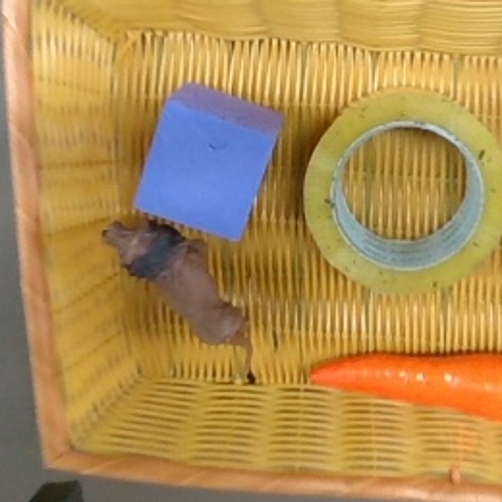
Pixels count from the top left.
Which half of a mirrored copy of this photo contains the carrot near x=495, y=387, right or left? left
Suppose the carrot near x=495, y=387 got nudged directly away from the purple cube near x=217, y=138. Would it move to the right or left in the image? right
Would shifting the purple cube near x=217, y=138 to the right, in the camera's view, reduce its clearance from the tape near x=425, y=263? yes
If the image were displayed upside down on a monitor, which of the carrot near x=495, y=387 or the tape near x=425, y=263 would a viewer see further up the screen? the carrot
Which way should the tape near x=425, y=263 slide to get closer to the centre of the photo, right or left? left
